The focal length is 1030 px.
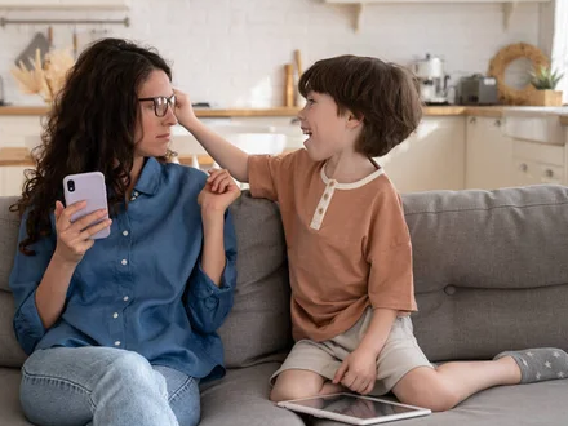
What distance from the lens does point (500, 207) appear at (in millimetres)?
2318

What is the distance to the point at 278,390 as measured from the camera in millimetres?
1995

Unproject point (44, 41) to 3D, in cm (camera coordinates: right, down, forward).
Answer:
(-159, -113, 680)

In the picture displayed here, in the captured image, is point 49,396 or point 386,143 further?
point 386,143

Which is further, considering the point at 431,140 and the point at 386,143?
the point at 431,140

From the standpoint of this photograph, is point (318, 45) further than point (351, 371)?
Yes

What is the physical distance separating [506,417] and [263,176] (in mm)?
753

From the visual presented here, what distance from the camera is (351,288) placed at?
2.14 metres

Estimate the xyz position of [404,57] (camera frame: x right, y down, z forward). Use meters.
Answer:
(0.81, -1.05, 6.92)

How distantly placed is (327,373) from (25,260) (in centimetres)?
65

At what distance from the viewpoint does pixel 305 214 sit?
217 cm

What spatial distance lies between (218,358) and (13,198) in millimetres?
593

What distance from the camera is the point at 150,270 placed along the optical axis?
6.74ft

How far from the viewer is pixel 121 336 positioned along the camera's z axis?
1996 mm

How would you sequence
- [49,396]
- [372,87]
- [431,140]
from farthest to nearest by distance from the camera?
[431,140] > [372,87] > [49,396]

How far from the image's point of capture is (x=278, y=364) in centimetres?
224

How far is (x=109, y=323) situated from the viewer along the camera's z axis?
2003 millimetres

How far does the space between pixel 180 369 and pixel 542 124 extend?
334cm

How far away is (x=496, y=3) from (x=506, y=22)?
0.48 feet

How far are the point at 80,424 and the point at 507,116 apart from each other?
4260 millimetres

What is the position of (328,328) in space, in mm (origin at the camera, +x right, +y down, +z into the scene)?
(92, 239, 2121)

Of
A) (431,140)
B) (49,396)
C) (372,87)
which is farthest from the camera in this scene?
(431,140)

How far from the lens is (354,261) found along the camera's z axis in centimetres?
212
